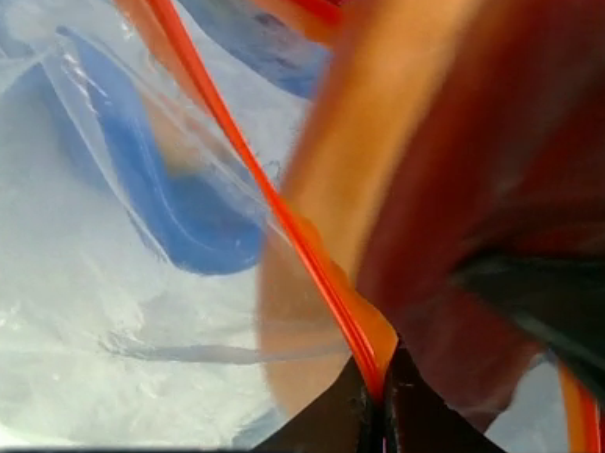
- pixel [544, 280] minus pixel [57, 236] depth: -209 mm
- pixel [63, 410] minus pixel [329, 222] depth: 190 mm
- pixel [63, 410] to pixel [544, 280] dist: 295 mm
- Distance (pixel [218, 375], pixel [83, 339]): 80 mm
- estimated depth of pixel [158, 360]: 363 mm
